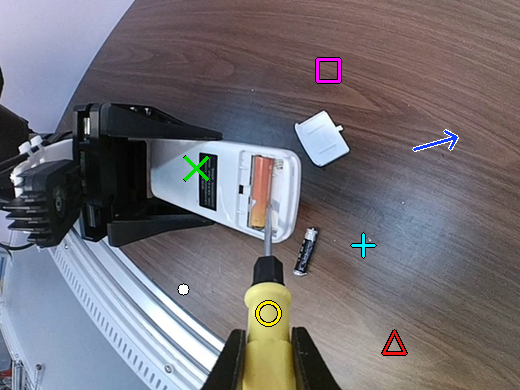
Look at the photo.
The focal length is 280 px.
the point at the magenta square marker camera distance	26.7 cm
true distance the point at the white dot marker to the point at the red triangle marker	21.6 cm
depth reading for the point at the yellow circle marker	9.1 cm
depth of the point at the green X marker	18.0 cm
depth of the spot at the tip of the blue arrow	20.4 cm
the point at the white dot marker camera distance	27.7 cm
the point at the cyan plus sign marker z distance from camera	22.0 cm
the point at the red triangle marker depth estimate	19.0 cm
